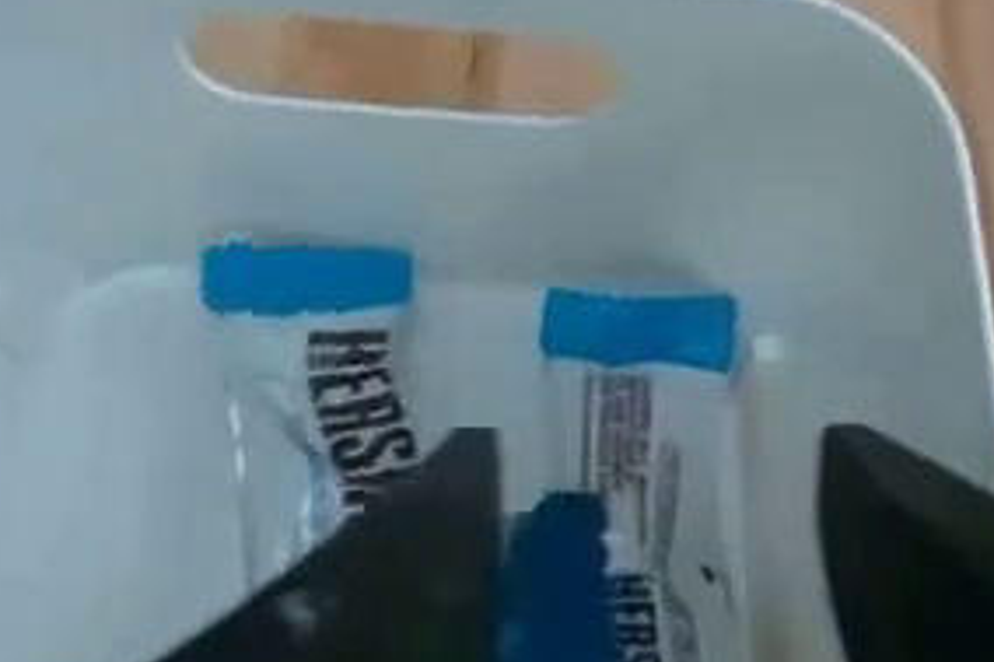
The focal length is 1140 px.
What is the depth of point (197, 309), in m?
0.189
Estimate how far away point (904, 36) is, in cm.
25.0
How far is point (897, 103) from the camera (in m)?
0.144
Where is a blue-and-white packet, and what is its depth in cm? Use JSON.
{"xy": [302, 299], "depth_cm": 18.2}
